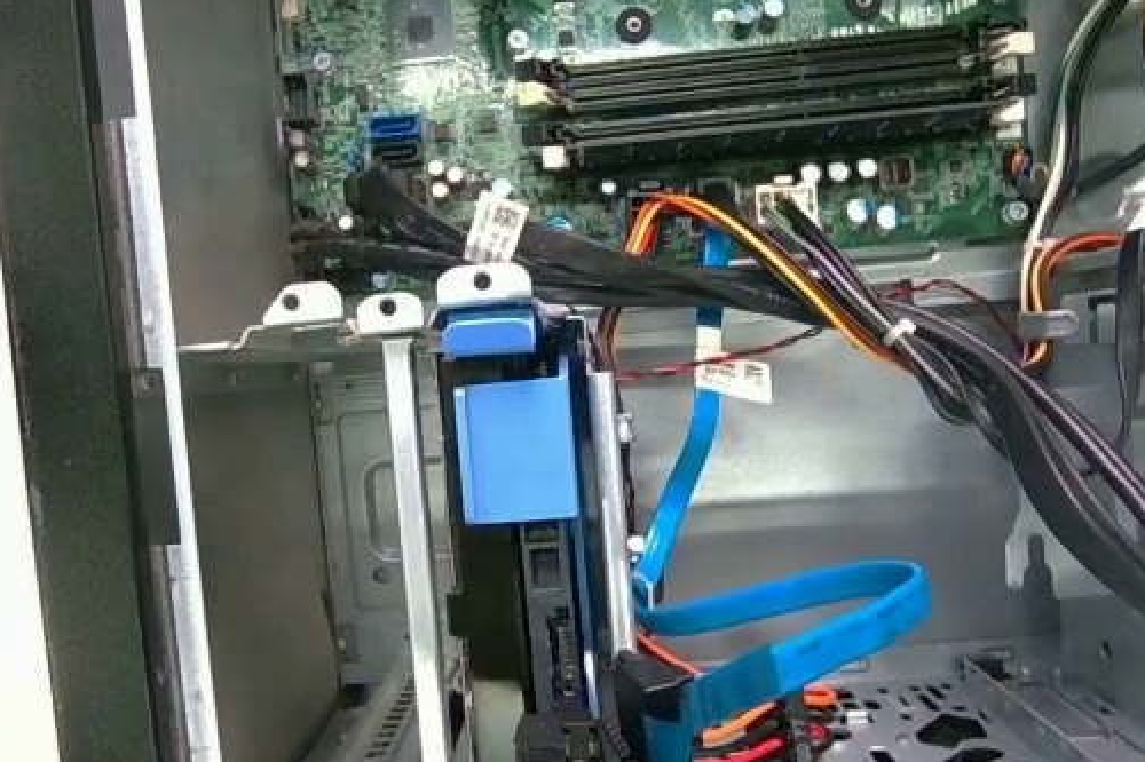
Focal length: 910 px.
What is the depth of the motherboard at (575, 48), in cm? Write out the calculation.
Actual span ≈ 24.2 cm
Endpoints: (280, 48), (1031, 48)
Span in pixels = 1031 - 280 = 751 px
Depth = focal length * actual span / span in pixels = 910 * 24.2 / 751 = 29.3 cm
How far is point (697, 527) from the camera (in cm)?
32.8
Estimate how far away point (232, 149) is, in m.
0.253
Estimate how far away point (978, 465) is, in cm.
32.0
